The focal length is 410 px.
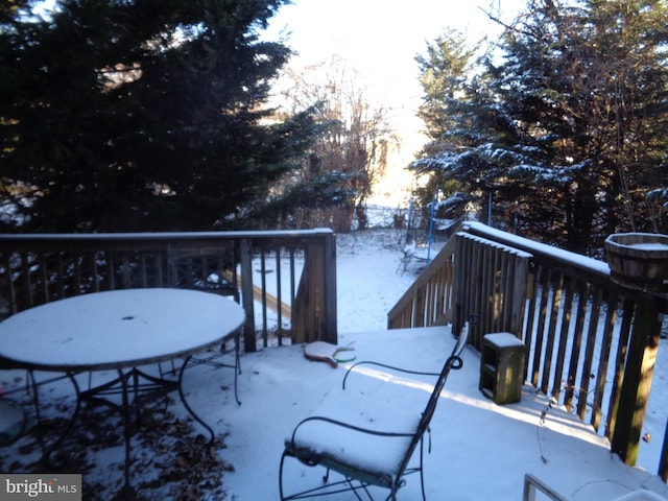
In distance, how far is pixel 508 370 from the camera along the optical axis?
2410 millimetres

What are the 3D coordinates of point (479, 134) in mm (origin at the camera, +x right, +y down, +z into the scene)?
(2990, -2390, 8352)

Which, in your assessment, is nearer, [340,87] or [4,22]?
[4,22]

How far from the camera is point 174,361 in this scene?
2998 mm

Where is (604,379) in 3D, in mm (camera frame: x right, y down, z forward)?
(1430, 680, 2146)

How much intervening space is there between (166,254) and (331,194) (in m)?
3.05

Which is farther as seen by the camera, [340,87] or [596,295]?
[340,87]

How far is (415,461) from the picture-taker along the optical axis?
196 centimetres

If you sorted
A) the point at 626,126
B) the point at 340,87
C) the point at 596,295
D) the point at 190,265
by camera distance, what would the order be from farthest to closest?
the point at 340,87 > the point at 626,126 > the point at 190,265 > the point at 596,295

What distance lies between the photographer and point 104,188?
417 cm

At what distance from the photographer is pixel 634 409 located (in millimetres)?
1824

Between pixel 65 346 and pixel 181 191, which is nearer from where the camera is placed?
pixel 65 346

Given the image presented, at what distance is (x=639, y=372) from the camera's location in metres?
1.78

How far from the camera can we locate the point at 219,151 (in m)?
4.86

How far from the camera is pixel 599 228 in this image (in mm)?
7320

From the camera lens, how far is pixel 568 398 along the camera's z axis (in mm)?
2377

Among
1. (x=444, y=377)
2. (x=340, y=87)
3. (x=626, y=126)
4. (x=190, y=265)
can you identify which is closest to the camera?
(x=444, y=377)

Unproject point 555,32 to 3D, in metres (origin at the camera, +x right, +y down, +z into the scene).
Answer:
(3.46, -3.39, 6.34)

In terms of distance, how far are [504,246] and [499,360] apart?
2.52ft

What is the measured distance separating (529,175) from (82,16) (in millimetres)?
6300

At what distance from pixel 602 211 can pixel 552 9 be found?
137 inches

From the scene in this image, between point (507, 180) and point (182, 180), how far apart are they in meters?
6.19

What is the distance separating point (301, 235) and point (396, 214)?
11.1 meters
